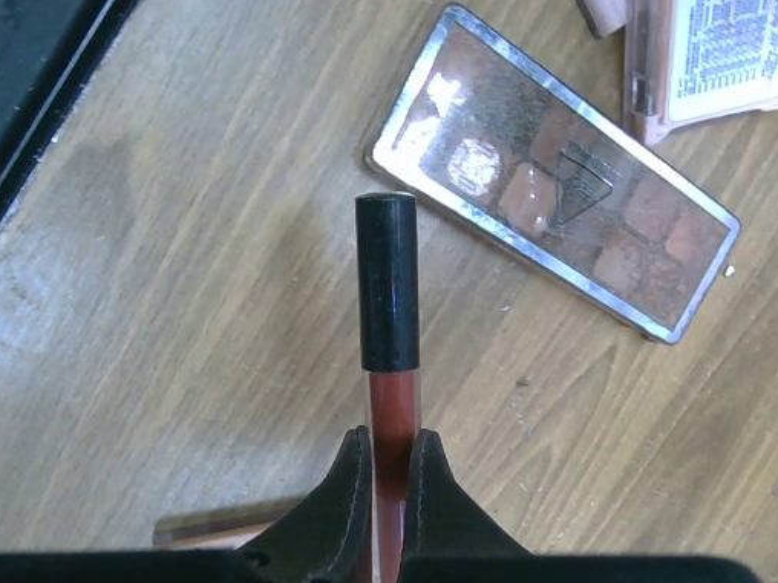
Estimate the black cap at column 385, row 216's real width, not how big it looks in the image.
About 1.3 centimeters.
Estimate the actual length of the black cap at column 385, row 216.
close to 3.8 centimeters
How wide do my fingers need to spread to hold the palette at column 487, row 136?
About 5.1 centimeters, judging by the image.
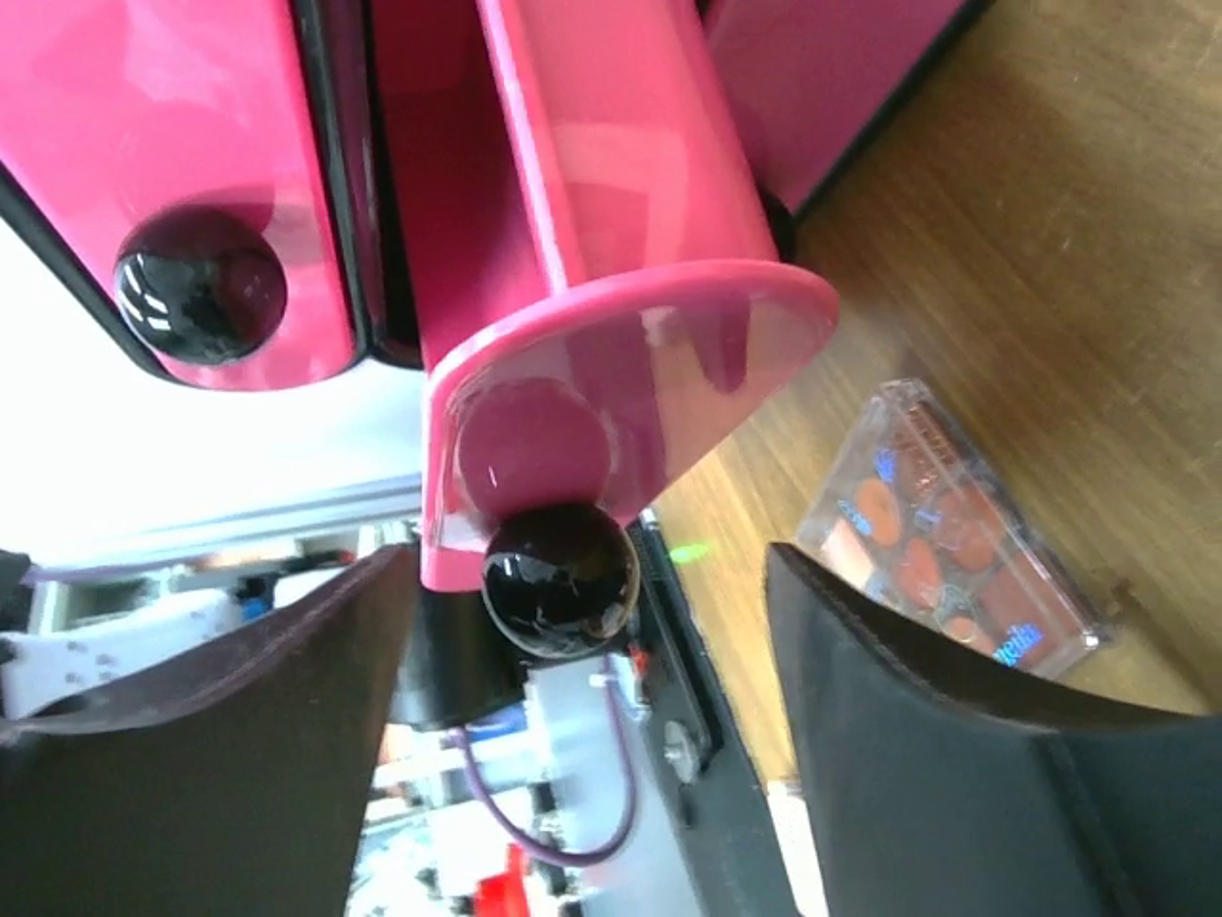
Estimate the dark knob at column 562, row 568's real width, not how big it looks in the image.
About 2.9 centimeters.
